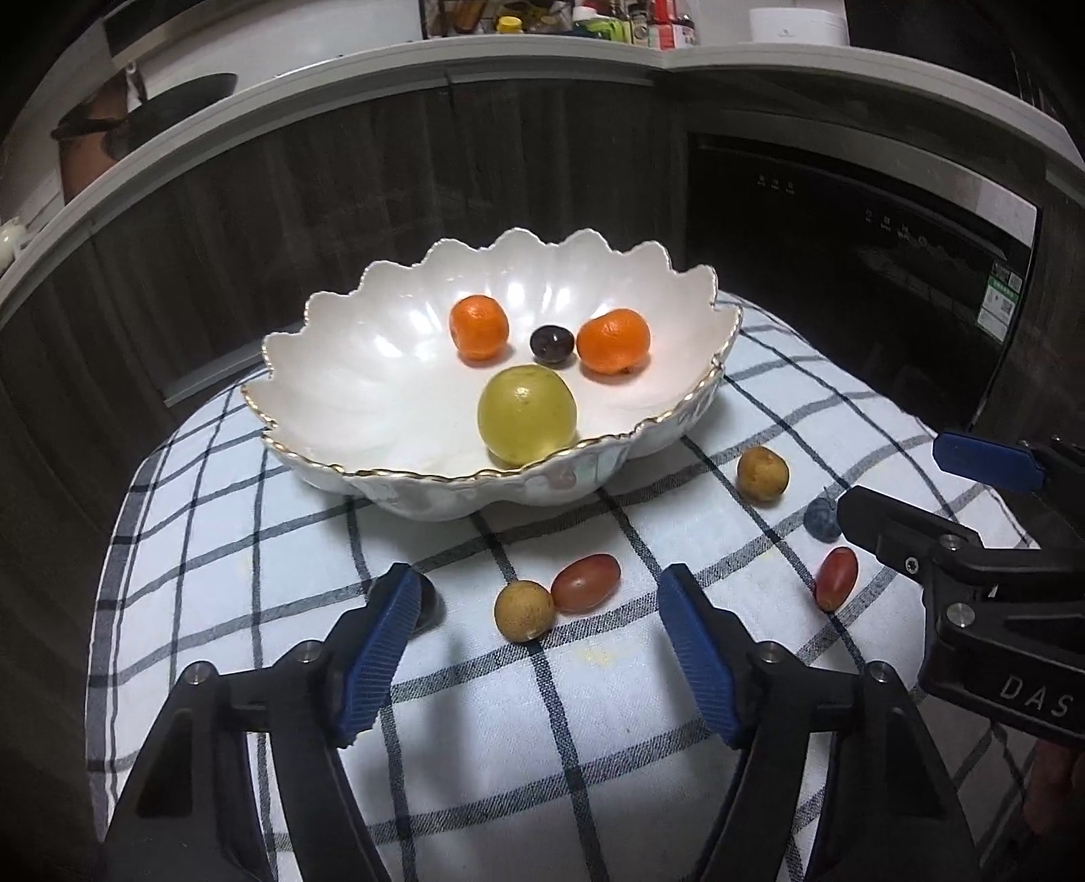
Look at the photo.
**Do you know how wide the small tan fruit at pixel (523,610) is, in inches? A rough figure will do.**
1

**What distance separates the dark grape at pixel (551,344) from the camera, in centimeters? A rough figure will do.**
26

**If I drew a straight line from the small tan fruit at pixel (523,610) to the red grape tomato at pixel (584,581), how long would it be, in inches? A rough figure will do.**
1

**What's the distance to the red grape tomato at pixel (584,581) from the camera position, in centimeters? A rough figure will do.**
15

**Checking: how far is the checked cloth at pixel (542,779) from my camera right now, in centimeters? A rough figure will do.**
11

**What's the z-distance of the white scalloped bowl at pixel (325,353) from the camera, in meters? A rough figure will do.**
0.26

